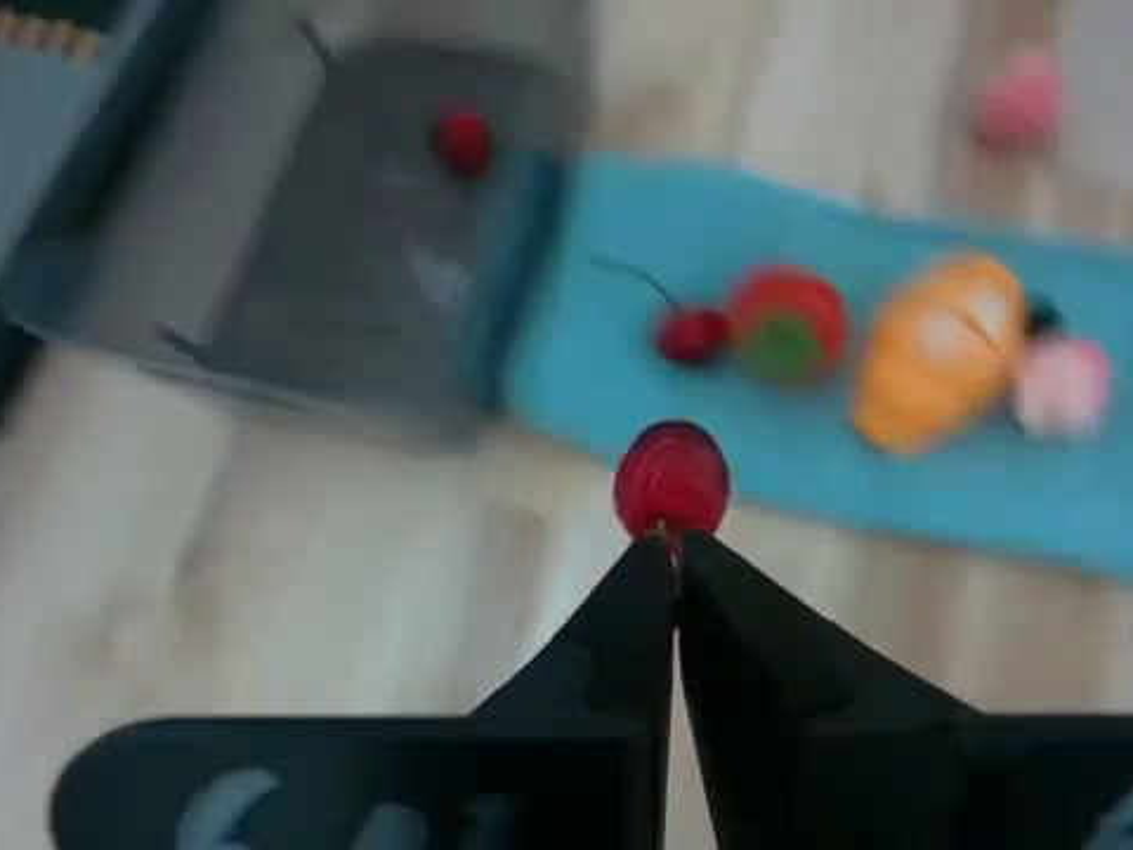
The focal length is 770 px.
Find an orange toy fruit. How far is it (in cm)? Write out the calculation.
Location: (950, 327)
Opposite edges: (854, 424), (1019, 287)
Size in pixels = sqrt((1019 - 854)^2 + (424 - 287)^2) = 214 px
Physical size ≈ 6.5 cm
Distance from the camera = focal length * physical size / size in pixels = 770 * 6.5 / 214 = 23.4 cm
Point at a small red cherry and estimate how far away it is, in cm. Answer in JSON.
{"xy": [692, 338], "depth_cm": 25.5}
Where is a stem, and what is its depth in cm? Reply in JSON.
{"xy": [603, 260], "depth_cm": 26.5}
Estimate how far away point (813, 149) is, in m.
0.299
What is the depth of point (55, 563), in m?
0.277
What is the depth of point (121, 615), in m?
0.270
